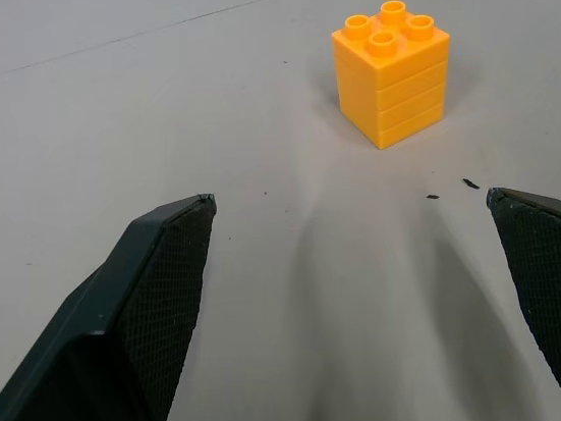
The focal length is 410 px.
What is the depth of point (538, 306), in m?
0.079
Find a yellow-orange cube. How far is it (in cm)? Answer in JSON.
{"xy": [389, 72], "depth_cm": 13.8}
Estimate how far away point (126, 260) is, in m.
0.065
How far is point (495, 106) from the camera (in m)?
0.171
